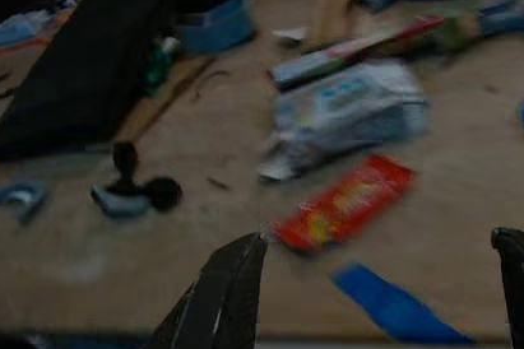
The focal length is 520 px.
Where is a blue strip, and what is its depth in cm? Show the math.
Pixel: (408, 320)
Edge pixels: (386, 332), (412, 296)
Span in the image = √((412 − 386)² + (332 − 296)²) = 44 px
Physical span ≈ 1.8 cm
Distance = focal length × physical span / span in the image = 520 × 1.8 / 44 = 21.3 cm
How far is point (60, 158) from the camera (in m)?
0.400
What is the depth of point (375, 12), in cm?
46.2
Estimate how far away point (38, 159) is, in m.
0.409
